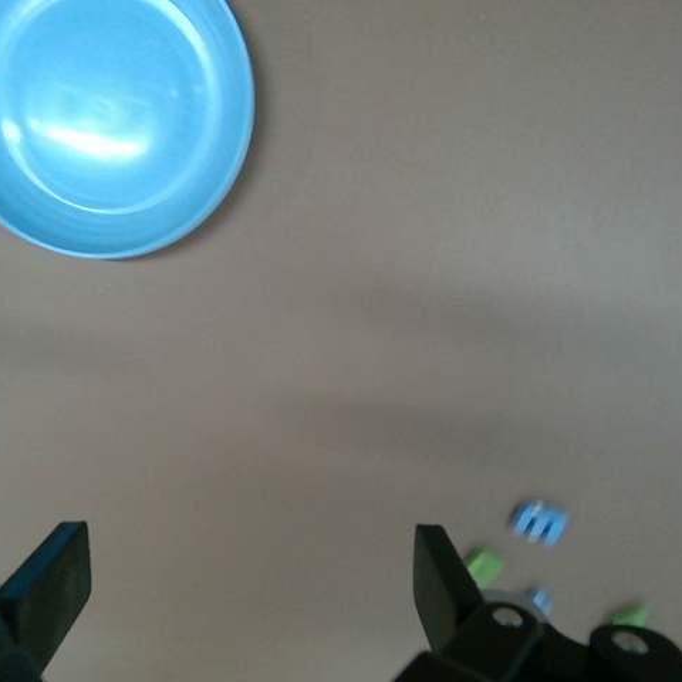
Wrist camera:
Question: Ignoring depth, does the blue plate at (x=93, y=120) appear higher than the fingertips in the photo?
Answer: Yep.

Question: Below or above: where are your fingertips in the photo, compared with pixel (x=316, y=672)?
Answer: Above.

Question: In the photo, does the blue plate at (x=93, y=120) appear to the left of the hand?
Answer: Yep.

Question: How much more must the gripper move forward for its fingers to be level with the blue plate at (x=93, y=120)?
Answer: 216 mm.

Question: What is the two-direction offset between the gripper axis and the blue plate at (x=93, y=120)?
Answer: Left by 118 mm / up by 194 mm.

